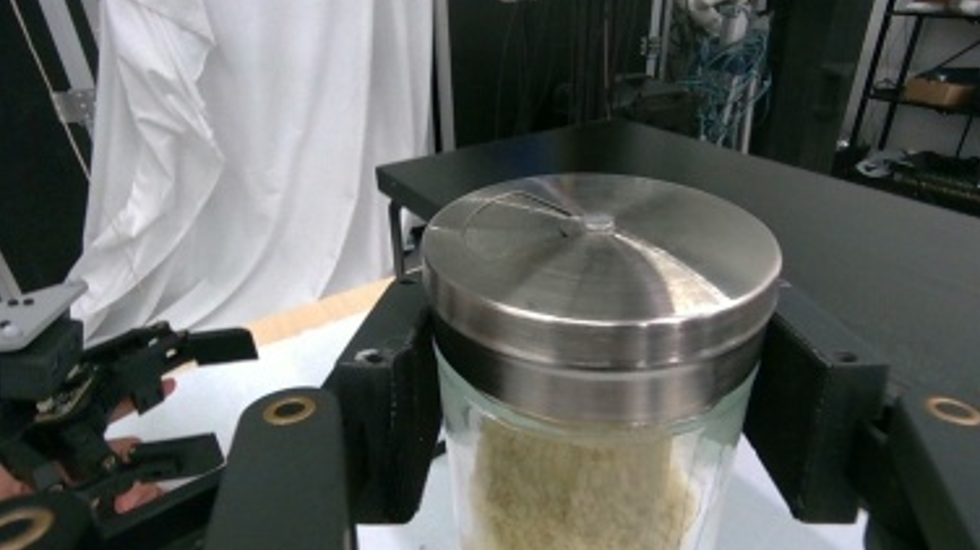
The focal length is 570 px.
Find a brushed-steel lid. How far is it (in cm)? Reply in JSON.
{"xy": [603, 272], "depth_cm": 7.3}
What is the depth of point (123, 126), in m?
1.38
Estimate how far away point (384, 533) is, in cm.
36.5
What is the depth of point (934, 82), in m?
2.47
